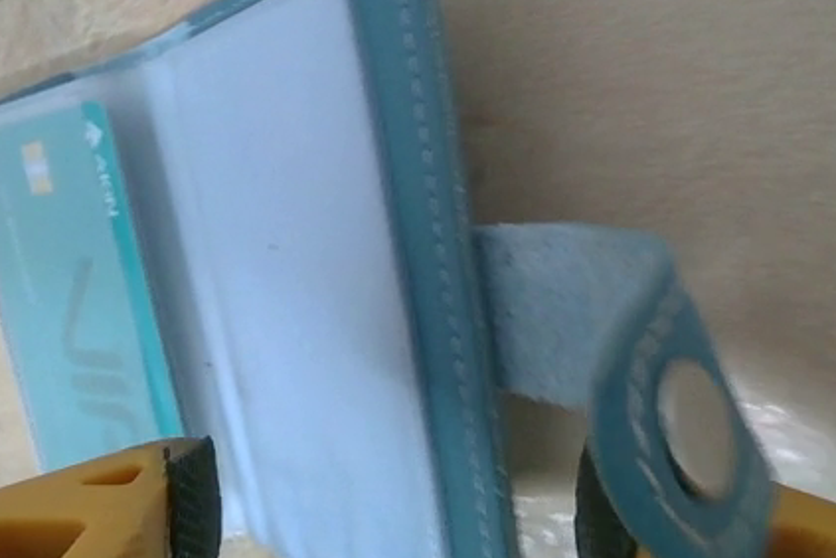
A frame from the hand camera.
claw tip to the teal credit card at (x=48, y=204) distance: 4.1 inches
